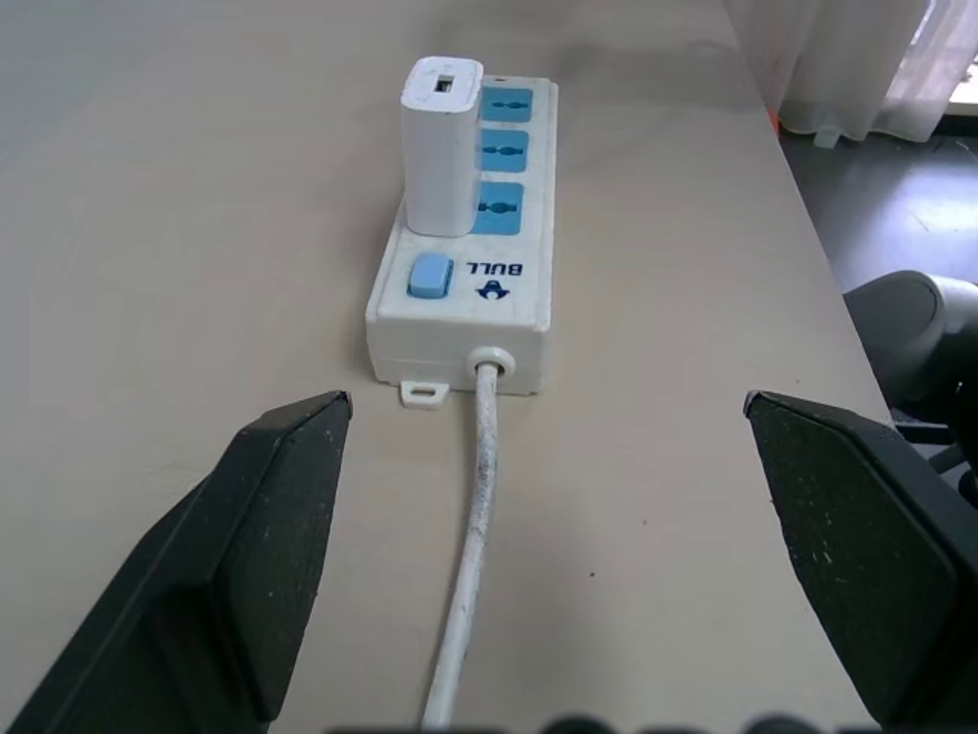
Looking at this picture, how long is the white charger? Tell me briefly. 55 mm, roughly.
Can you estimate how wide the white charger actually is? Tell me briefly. 23 mm wide.
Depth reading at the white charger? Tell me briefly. Looks like 178 mm.
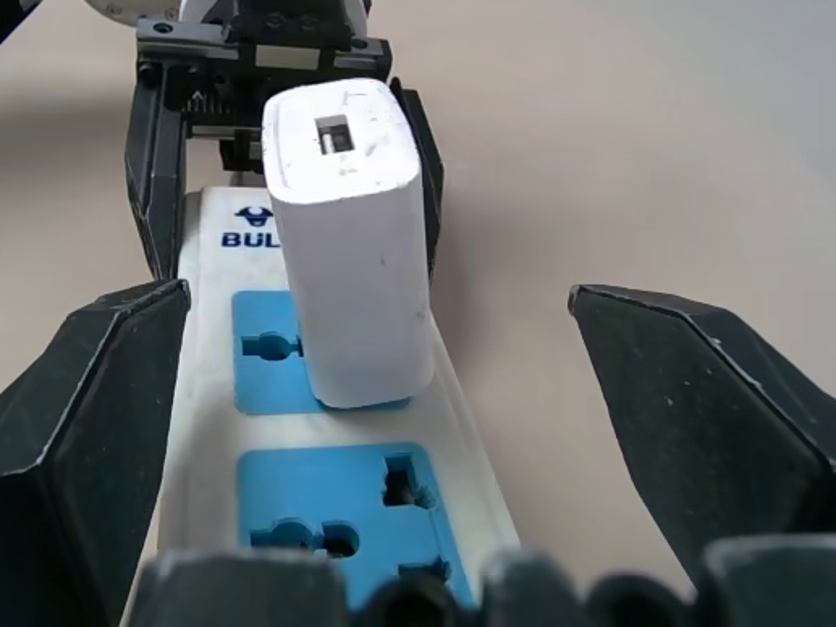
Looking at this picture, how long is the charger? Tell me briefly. 60 mm, roughly.
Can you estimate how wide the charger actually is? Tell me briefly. 23 mm wide.
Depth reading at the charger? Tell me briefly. Looks like 100 mm.
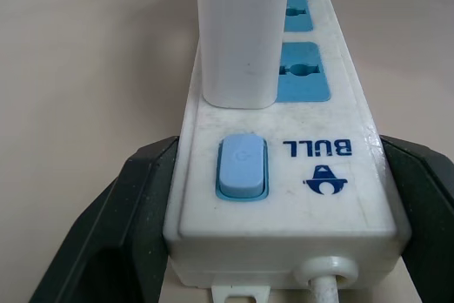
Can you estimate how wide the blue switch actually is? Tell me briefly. 13 mm wide.
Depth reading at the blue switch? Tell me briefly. Looks like 85 mm.
